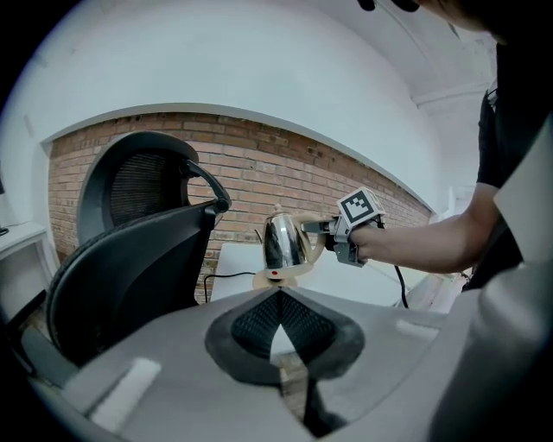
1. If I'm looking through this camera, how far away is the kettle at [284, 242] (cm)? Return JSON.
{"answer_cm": 35.4}
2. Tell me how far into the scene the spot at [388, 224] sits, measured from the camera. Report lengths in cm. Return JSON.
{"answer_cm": 123.6}
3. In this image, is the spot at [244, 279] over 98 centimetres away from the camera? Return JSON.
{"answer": false}
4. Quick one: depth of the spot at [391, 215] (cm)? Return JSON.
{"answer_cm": 123.7}
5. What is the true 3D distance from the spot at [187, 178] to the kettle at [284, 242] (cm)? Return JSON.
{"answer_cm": 27.5}
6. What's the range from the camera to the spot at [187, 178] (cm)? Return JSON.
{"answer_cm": 20.8}
